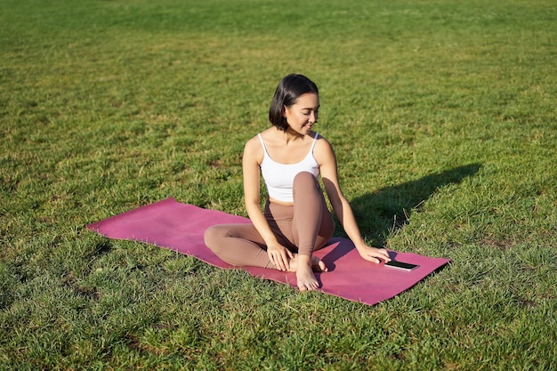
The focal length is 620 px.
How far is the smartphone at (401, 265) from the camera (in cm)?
443.0
